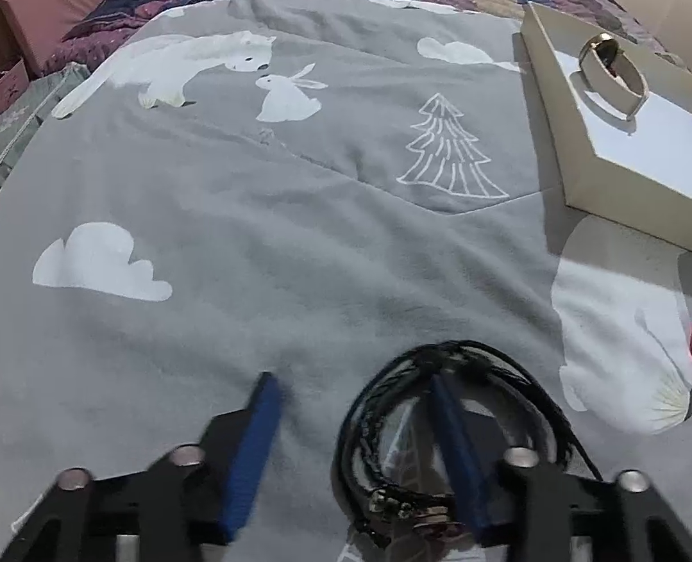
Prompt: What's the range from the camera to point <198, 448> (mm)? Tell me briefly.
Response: In camera coordinates, point <198, 448> has a depth of 78 mm.

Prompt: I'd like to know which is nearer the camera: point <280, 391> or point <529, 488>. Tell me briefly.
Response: Comparing how far point <280, 391> and point <529, 488> are from the camera, the nearer is point <529, 488>.

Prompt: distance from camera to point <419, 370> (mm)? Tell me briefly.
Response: Along the camera's viewing axis, point <419, 370> is 127 mm out.

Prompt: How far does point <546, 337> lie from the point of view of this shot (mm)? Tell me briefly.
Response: From where the picture was taken, point <546, 337> is about 138 mm away.

